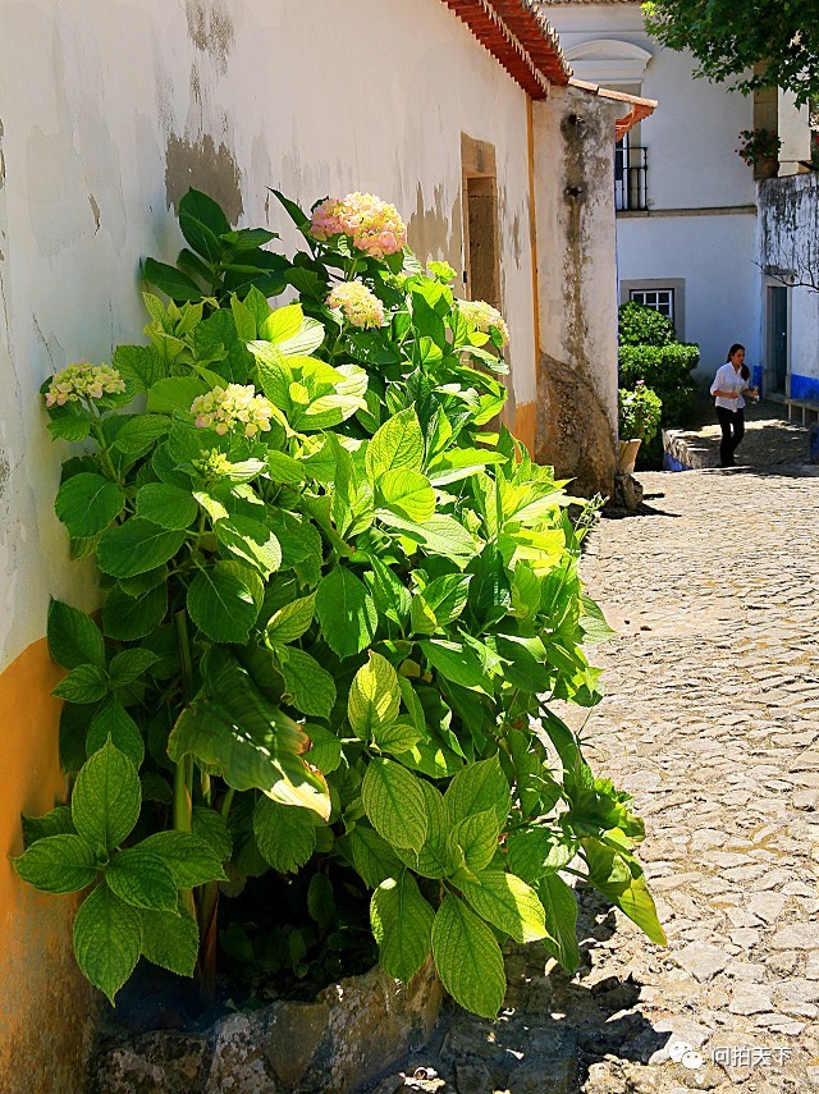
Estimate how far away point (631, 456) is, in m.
11.250
